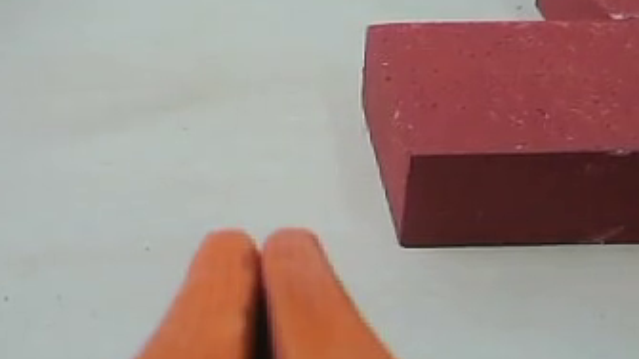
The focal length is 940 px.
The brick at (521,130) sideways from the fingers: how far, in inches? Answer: From here, 4.5 in right.
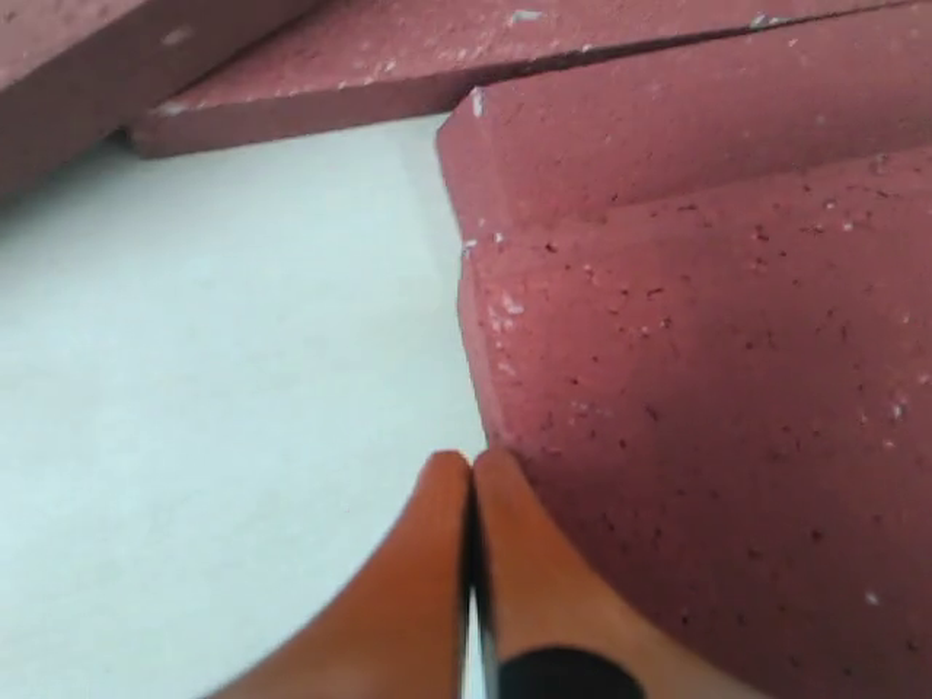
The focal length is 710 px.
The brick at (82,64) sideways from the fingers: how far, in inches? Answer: From here, 3.6 in left.
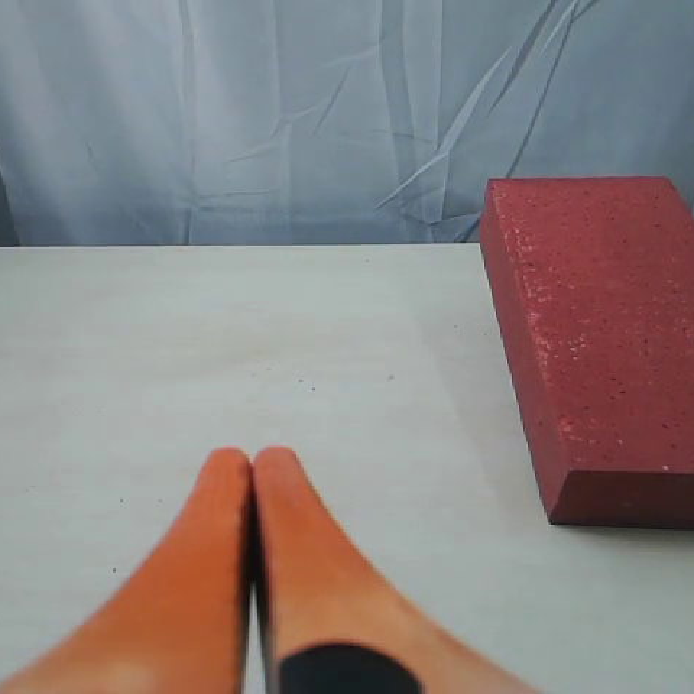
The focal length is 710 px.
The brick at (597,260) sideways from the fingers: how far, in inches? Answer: From here, 8.4 in right.
